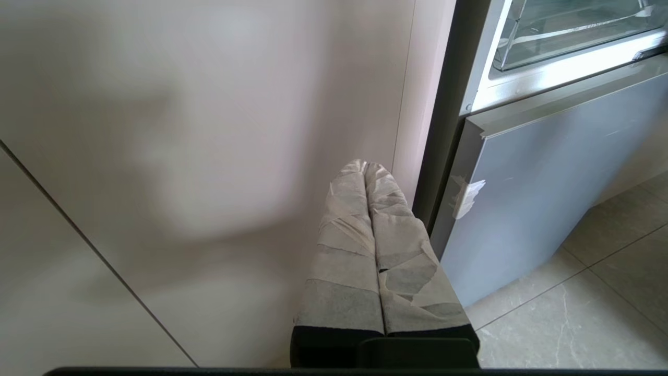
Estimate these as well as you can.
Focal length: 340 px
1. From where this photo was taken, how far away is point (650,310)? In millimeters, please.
1178 mm
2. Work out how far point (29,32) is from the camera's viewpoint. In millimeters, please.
282 mm
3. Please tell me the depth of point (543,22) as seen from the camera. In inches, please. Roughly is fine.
23 in
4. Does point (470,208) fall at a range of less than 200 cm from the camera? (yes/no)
yes
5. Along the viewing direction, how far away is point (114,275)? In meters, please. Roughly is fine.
0.49 m
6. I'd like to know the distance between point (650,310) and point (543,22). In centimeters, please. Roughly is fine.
118 cm
